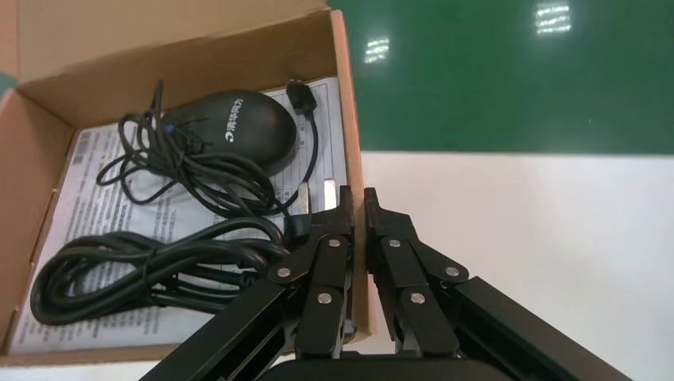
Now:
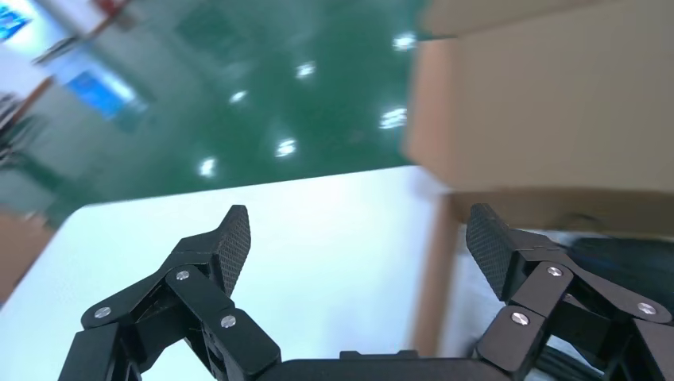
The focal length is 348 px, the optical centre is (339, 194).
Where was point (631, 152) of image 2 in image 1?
out of view
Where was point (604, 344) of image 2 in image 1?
on the gripper
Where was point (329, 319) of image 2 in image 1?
out of view
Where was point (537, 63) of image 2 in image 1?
out of view
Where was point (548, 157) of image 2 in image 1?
out of view
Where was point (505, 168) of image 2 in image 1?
out of view
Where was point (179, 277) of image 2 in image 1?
on the gripper
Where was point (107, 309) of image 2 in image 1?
on the gripper
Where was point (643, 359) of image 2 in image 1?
on the gripper
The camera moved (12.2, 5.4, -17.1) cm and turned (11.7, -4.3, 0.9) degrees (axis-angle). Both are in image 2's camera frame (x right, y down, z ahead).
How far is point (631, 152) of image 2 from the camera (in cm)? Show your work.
Same point in image 1: out of view, so can't triangulate
Estimated depth ≈ 26.1 cm
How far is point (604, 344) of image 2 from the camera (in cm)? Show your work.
Same point in image 1: it moves with the camera, so can't triangulate
Estimated depth ≈ 9.1 cm
